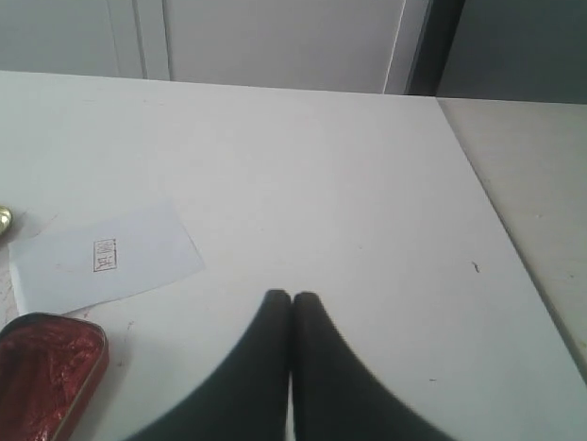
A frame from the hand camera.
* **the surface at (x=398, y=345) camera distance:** 15.5 inches
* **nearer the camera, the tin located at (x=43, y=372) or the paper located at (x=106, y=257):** the tin
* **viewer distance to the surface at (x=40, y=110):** 24.5 inches
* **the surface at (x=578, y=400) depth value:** 14.5 inches
